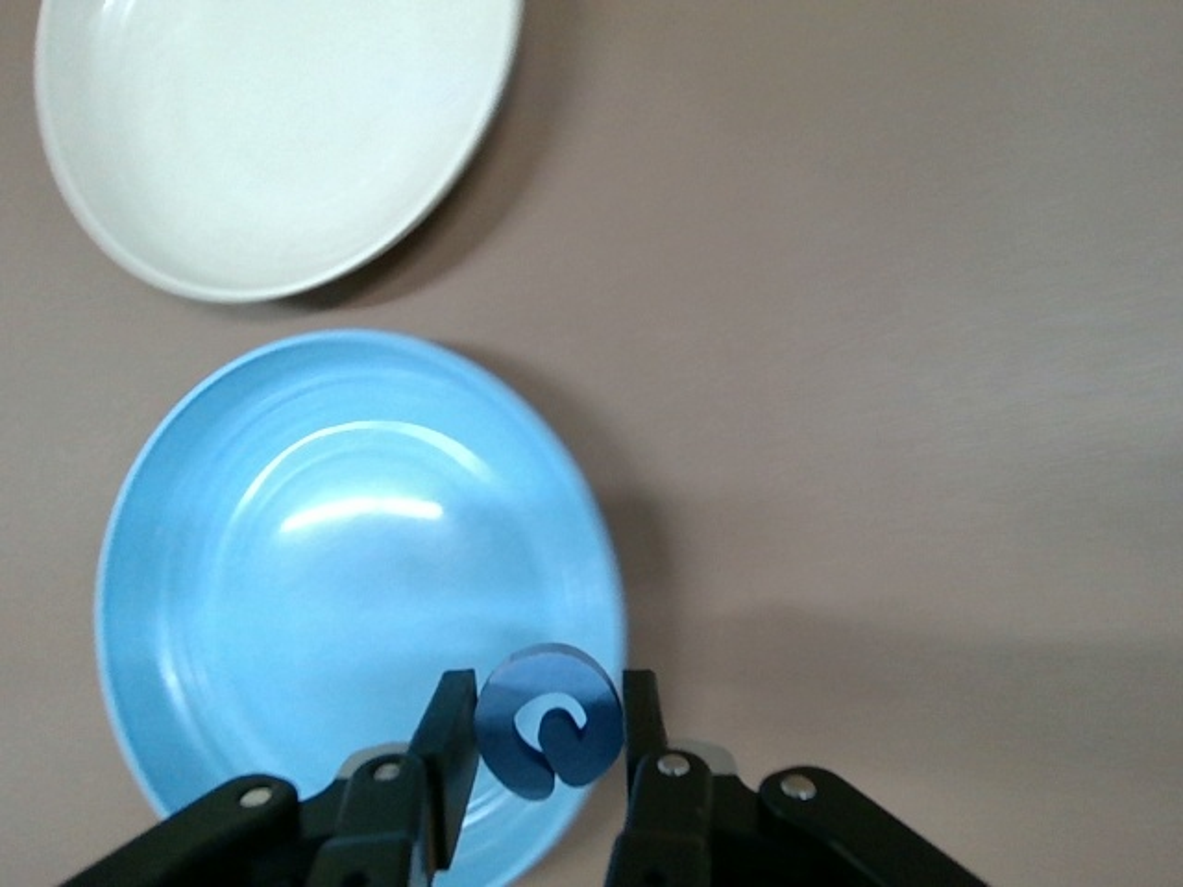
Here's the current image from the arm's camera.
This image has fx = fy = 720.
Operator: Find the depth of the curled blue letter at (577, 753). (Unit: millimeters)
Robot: 148
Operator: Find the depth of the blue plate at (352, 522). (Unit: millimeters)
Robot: 267
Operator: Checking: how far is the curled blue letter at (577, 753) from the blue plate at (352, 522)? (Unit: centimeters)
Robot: 15.2
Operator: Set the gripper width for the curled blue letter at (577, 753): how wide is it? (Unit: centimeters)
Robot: 3.1
